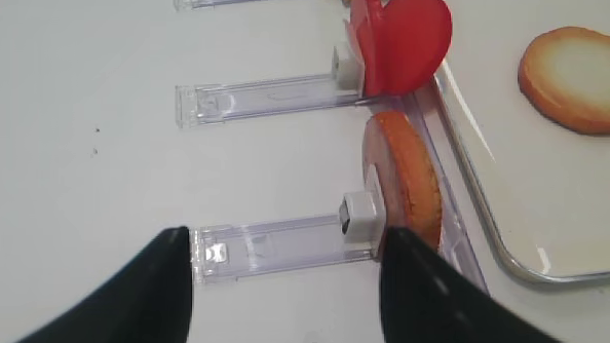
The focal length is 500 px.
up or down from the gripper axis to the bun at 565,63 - down
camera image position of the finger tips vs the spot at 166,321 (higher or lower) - higher
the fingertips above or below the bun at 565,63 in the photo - below
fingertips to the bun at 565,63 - 36.2 centimetres
